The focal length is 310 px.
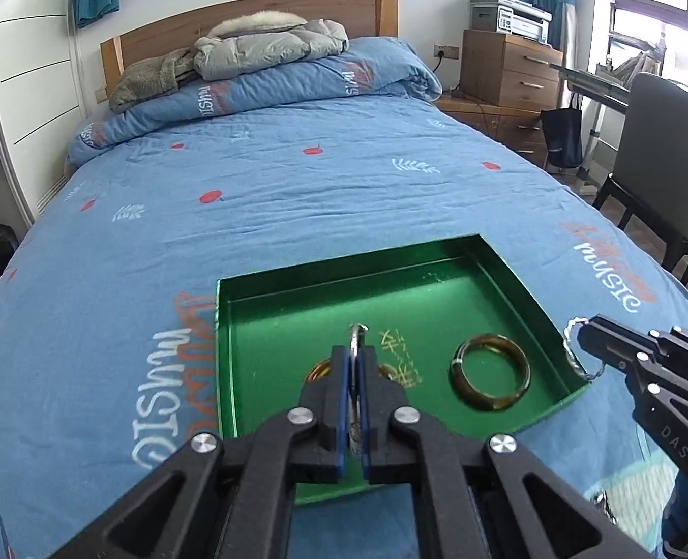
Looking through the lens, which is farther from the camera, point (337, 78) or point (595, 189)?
point (595, 189)

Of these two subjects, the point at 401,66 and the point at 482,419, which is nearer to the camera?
the point at 482,419

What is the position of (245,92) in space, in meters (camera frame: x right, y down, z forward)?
(-0.360, -0.670, 0.940)

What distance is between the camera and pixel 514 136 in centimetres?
145.9

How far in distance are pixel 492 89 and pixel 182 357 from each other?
1.81m

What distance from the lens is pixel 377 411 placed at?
0.256 ft

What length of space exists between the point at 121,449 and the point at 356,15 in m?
1.79

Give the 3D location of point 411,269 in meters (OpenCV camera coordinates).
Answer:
(0.076, -0.011, 0.350)

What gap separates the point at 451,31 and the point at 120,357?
2.07m

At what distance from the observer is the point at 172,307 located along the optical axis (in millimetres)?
319

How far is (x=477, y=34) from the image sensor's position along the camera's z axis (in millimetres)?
1245

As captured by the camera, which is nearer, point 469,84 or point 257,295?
point 257,295

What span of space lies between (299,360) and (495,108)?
65.41 inches

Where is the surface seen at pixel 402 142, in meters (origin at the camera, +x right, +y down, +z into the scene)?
(0.139, -0.327, 0.685)

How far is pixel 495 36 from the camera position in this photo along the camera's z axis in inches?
44.34

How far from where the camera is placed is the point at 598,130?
3.981 feet

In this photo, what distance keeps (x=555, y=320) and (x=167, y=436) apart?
404mm

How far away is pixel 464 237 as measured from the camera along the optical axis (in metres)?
0.34

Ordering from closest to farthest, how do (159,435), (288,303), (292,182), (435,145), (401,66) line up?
(159,435)
(288,303)
(292,182)
(435,145)
(401,66)

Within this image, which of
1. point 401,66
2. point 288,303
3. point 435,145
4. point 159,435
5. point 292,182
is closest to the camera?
point 159,435

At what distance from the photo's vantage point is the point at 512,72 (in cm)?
120.0

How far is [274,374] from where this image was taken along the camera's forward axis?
0.26 m

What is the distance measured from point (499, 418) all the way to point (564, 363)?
0.09 m
